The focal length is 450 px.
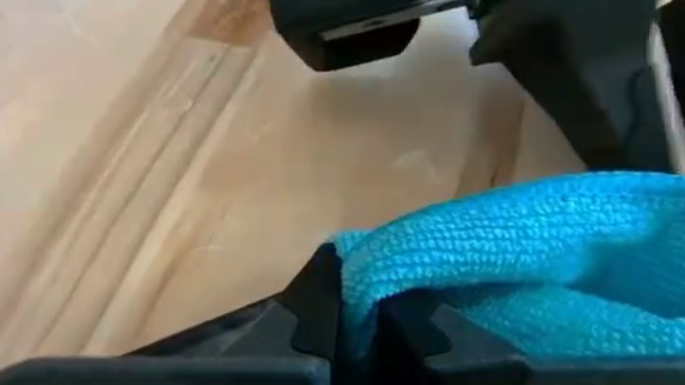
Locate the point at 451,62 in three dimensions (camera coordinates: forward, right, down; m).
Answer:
(0.156, 0.037, -0.044)

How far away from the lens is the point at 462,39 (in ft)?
0.528

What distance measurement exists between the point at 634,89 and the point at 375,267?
91 mm

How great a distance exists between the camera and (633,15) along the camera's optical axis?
112 millimetres

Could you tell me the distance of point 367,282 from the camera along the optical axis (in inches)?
3.24

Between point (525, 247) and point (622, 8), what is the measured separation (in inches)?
2.57

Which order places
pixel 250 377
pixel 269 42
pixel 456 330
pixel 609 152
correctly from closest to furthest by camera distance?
pixel 250 377, pixel 456 330, pixel 609 152, pixel 269 42

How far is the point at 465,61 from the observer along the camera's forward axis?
15.6cm

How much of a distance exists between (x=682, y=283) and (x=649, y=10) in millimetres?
64

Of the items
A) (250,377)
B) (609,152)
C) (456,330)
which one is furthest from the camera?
(609,152)

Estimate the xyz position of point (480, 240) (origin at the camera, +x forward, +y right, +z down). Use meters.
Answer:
(0.089, 0.027, 0.009)

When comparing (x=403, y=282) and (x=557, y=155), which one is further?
(x=557, y=155)

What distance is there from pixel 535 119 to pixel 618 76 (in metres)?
0.027

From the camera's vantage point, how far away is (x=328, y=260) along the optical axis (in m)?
0.094

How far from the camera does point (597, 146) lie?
0.430 feet

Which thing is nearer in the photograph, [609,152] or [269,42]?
[609,152]

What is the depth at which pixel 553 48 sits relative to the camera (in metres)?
0.118

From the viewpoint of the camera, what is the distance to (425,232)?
0.282 feet

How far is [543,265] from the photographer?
97 mm

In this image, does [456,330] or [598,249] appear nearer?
[456,330]

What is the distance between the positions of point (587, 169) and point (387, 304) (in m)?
0.092

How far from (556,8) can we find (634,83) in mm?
31

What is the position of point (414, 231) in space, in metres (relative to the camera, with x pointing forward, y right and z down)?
(0.086, 0.013, 0.007)
